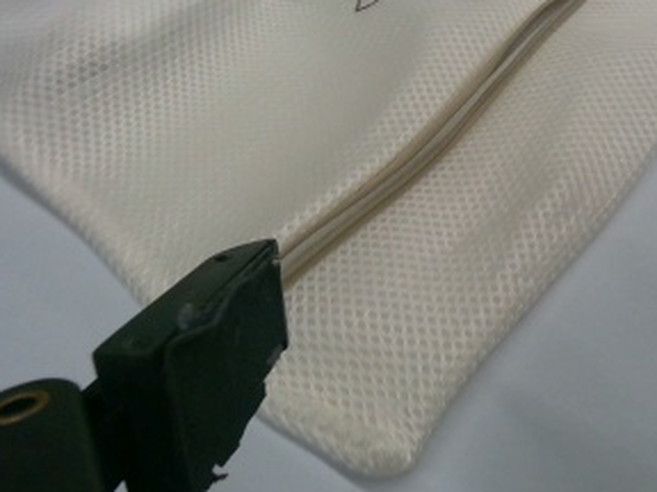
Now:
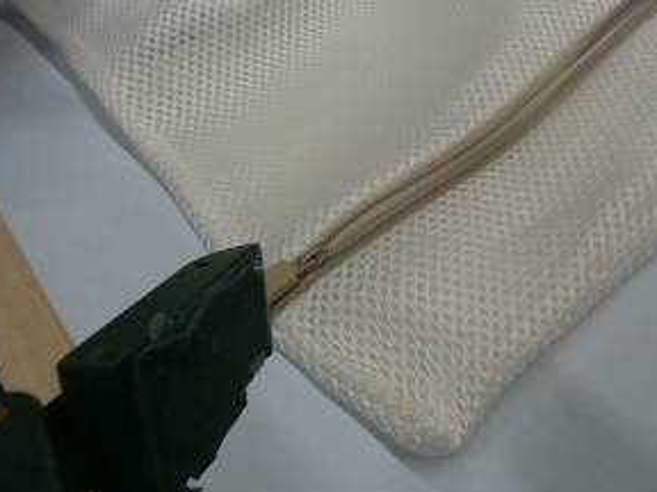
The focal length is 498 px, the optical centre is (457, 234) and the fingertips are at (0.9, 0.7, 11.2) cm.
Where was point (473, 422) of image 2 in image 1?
[422, 438]
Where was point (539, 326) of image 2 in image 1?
[475, 339]
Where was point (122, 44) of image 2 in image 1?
[13, 85]
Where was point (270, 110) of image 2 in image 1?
[187, 144]
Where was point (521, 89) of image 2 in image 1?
[439, 110]
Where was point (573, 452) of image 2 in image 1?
[518, 454]
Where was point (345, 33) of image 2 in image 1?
[259, 58]
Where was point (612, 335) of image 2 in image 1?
[543, 340]
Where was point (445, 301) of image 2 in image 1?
[385, 325]
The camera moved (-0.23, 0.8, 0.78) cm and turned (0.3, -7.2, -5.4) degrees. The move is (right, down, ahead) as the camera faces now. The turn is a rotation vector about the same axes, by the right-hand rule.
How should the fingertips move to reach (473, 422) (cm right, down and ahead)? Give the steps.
Same point in image 1: (422, 438)
Lens distortion: small
Corrected for the turn = (422, 438) rotated by (-0.3, 7.2, 5.4) degrees = (465, 439)
Disparity in y = 439 - 422 = 17 px
Pixels from centre = 439 - 234 = 205 px
Depth = (focal length × move down - pixels from centre × move ahead) / disparity = (498 × 0.8 - 205 × 0.78) / 17 = (398.4 - 159.9) / 17 = 238.5 / 17 = 14.0 cm
Right of the camera = (x - centre x) × depth / focal length = (473 - 457) × 14.0 / 498 = 0.4 cm
Down from the camera = (y - centre y) × depth / focal length = (422 - 234) × 14.0 / 498 = 5.3 cm
Offset = (right, down, depth) - fingertips = (0.4, 5.3, 14.0) - (0.9, 0.7, 11.2) = (-0.5, 4.6, 2.8) cm
Is that point where the fingertips would close? no
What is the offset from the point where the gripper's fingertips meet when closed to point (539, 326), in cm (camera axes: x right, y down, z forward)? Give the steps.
Same point in image 1: (475, 339)
Lens distortion: small
Corrected for the turn = (475, 339) rotated by (-0.3, 7.2, 5.4) degrees = (528, 347)
Disparity in y = 347 - 326 = 21 px
Pixels from centre = 347 - 234 = 113 px
Depth = (focal length × move down - pixels from centre × move ahead) / disparity = (498 × 0.8 - 113 × 0.78) / 21 = (398.4 - 88.14) / 21 = 310.26 / 21 = 14.8 cm
Right of the camera = (x - centre x) × depth / focal length = (539 - 457) × 14.8 / 498 = 2.4 cm
Down from the camera = (y - centre y) × depth / focal length = (326 - 234) × 14.8 / 498 = 2.7 cm
Offset = (right, down, depth) - fingertips = (2.4, 2.7, 14.8) - (0.9, 0.7, 11.2) = (1.5, 2.0, 3.6) cm
Is that point where the fingertips would close? no
